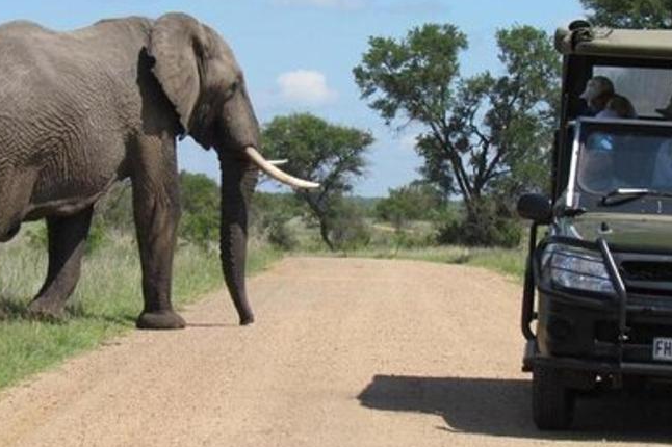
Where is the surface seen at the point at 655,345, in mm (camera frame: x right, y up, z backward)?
(1870, -715, -10752)

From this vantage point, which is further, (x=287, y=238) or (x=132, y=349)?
(x=287, y=238)

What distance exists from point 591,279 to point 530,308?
1.92 metres

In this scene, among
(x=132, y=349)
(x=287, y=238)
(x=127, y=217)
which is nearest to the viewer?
(x=132, y=349)

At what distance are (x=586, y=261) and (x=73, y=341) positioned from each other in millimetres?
6406

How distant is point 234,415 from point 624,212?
2820 mm

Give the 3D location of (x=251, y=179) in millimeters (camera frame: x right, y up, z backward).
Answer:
(-910, 475, -19773)

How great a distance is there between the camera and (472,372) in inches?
576

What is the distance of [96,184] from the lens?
18064mm

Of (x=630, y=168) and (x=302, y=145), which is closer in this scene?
(x=630, y=168)

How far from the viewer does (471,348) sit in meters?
16.7

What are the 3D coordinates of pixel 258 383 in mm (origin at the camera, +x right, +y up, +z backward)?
(-569, -1172, -13518)

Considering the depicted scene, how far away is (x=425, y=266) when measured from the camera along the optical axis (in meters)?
40.5

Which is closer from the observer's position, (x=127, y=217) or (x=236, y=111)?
(x=236, y=111)

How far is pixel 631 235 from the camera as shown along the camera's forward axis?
36.4 feet

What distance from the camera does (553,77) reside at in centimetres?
6677

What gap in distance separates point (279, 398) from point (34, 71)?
5851 mm

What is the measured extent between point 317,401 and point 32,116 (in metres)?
5.73

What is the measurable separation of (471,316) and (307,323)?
2.69 m

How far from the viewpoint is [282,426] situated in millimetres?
11235

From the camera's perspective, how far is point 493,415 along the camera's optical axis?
12.1 meters

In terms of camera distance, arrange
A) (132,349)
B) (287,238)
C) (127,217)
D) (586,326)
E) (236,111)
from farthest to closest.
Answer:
(287,238)
(127,217)
(236,111)
(132,349)
(586,326)

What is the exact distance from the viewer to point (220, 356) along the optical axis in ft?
51.0
